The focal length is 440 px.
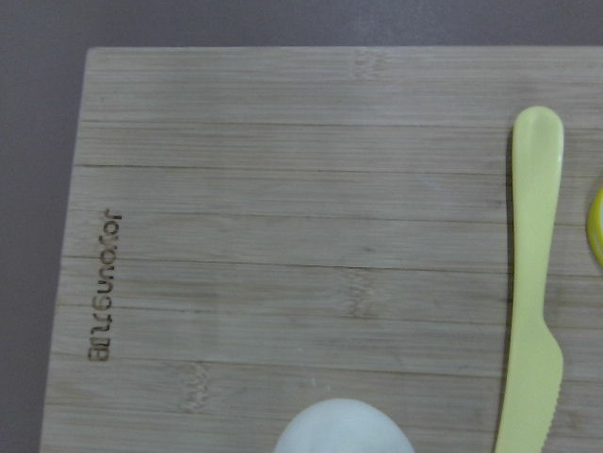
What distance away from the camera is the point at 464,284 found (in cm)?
19.6

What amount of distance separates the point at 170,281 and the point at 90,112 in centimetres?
9.6

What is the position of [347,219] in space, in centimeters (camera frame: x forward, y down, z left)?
(20.4, -0.3, -2.1)

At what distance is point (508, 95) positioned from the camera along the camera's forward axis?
207 millimetres

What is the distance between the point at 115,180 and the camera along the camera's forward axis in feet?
0.702

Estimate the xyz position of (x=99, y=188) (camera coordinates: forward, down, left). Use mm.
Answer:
(214, -18, 100)

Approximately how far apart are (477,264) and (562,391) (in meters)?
0.064

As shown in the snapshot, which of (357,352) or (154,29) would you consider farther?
(154,29)

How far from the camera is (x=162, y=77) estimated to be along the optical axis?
0.722ft

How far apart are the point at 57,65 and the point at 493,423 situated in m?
0.278

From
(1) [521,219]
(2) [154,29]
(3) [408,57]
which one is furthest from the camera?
(2) [154,29]

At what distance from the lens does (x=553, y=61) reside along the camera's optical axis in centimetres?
20.8

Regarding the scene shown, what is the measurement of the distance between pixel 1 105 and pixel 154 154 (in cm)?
9.6

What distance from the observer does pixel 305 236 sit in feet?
0.670

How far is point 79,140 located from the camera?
219 mm

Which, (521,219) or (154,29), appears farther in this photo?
(154,29)

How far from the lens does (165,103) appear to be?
218 millimetres

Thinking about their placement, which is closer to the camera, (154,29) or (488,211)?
(488,211)

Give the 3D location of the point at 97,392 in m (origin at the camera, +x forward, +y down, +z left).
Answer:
(0.201, 0.077, 0.095)

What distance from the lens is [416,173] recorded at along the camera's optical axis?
20.5 centimetres

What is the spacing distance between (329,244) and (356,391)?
66mm

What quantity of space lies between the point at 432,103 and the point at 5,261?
0.747 ft

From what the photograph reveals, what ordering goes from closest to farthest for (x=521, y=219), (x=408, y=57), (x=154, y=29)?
(x=521, y=219), (x=408, y=57), (x=154, y=29)
